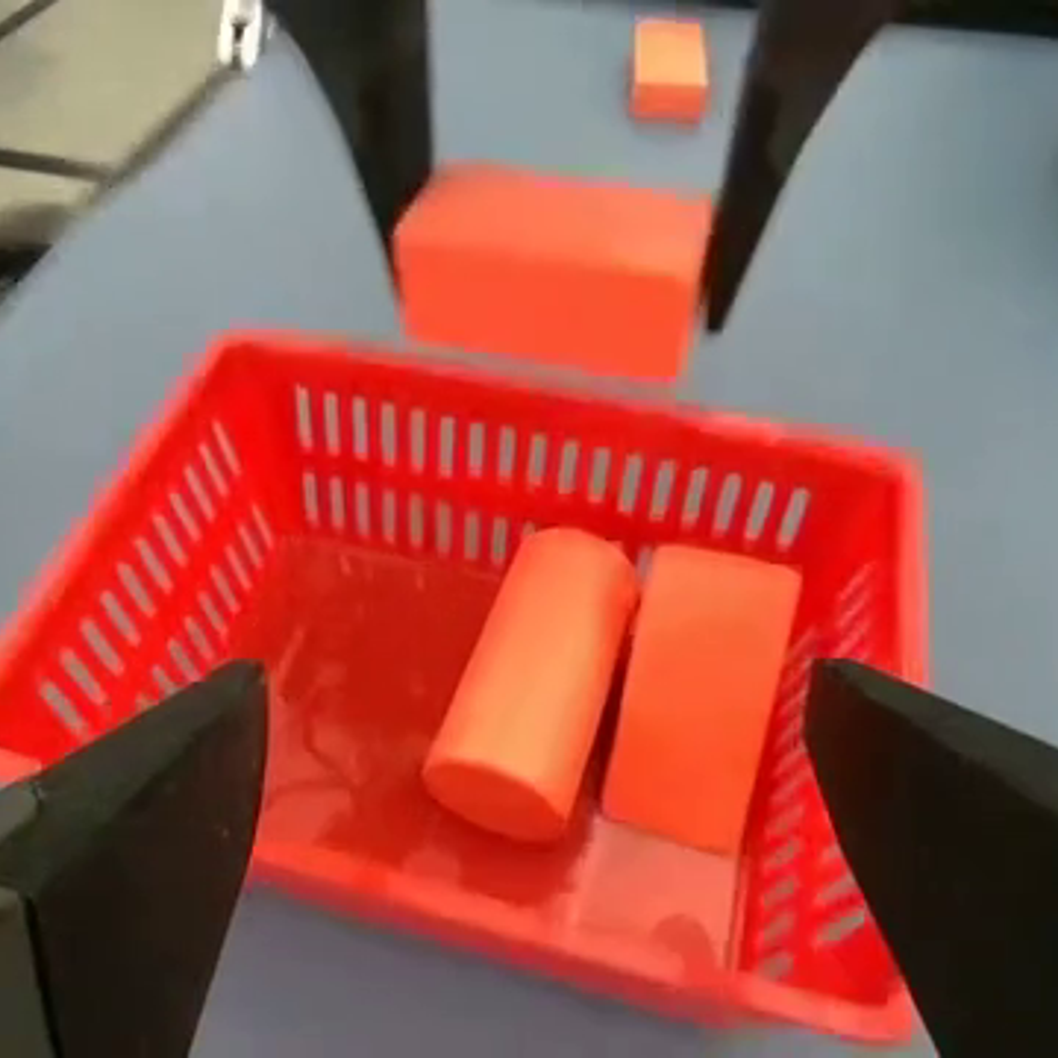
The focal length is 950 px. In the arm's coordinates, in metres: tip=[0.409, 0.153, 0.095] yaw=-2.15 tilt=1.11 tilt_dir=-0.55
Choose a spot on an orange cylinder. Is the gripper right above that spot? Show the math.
Orange cylinder: pixel (504, 774)
Spot straight below the gripper: (532, 957)
Gap right in the picture: about -0.004 m
Gap up in the picture: about 0.024 m
Picture right, in the arm's axes = (cos(yaw), sin(yaw)) = (cos(-2.15), sin(-2.15)) = (-0.547, -0.837)
Picture up, in the arm's axes = (-sin(yaw), cos(yaw)) = (0.837, -0.547)
Move = gap right * picture right + gap up * picture up = -0.004 * (-0.547, -0.837) + 0.024 * (0.837, -0.547) = (0.022, -0.010) m
Goal = tip + move = (0.409, 0.153) + (0.022, -0.010) = (0.431, 0.143) m
Length of the move = sqrt(0.022^2 + (-0.010)^2) = 0.024 m
Lined up (within 0.02 m)? 0.024 >= 0.02, so no
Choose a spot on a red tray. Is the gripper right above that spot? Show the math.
Red tray: pixel (295, 542)
Spot straight below the gripper: (532, 957)
Gap right in the picture: about -0.053 m
Gap up in the picture: about 0.101 m
Picture right, in the arm's axes = (cos(yaw), sin(yaw)) = (cos(-2.15), sin(-2.15)) = (-0.547, -0.837)
Picture up, in the arm's axes = (-sin(yaw), cos(yaw)) = (0.837, -0.547)
Move = gap right * picture right + gap up * picture up = -0.053 * (-0.547, -0.837) + 0.101 * (0.837, -0.547) = (0.114, -0.011) m
Goal = tip + move = (0.409, 0.153) + (0.114, -0.011) = (0.523, 0.142) m
Length of the move = sqrt(0.114^2 + (-0.011)^2) = 0.115 m
Lined up (within 0.02 m)? 0.115 >= 0.02, so no
